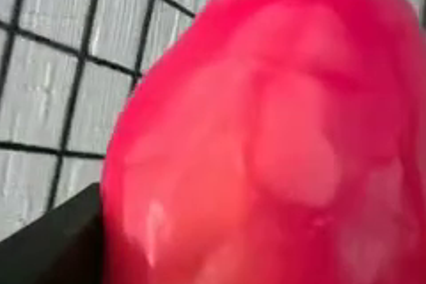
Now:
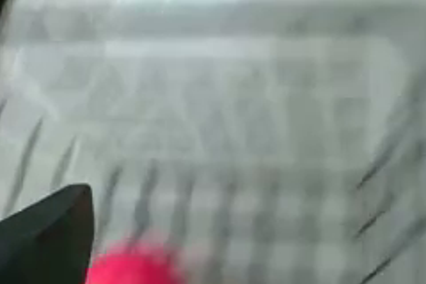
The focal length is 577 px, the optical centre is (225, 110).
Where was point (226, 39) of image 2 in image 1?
out of view
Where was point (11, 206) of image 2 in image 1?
out of view
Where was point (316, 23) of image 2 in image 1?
out of view
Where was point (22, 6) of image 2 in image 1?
out of view
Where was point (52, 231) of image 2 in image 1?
on the gripper
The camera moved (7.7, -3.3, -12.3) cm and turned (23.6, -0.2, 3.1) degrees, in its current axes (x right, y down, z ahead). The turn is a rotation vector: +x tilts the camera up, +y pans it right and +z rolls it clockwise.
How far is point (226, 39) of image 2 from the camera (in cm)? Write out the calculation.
Same point in image 1: out of view, so can't triangulate
Estimated depth ≈ 39.1 cm
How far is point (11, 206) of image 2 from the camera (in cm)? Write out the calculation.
Same point in image 1: out of view, so can't triangulate
Estimated depth ≈ 36.6 cm
